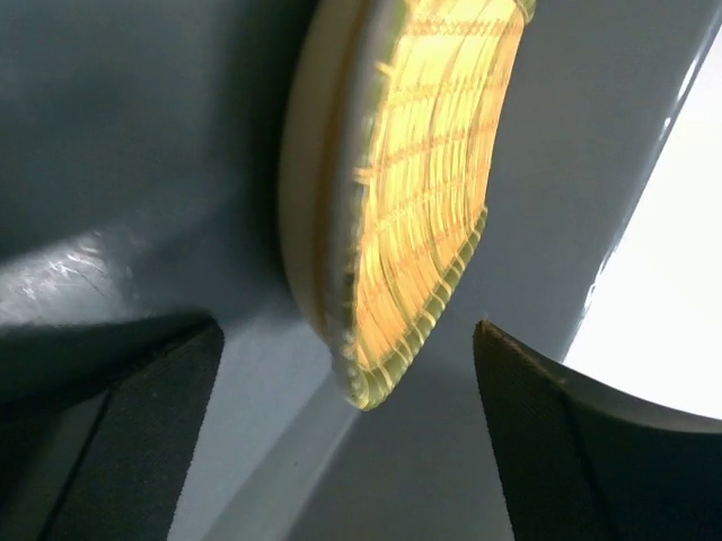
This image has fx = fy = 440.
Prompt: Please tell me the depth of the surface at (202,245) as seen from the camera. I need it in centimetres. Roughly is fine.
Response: 13 centimetres.

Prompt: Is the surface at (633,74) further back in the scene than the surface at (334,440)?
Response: No.

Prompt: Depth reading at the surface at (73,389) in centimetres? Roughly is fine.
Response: 9 centimetres.

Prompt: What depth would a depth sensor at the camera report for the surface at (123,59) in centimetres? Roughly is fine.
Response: 9 centimetres.

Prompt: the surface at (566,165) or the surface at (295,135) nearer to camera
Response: The surface at (295,135).

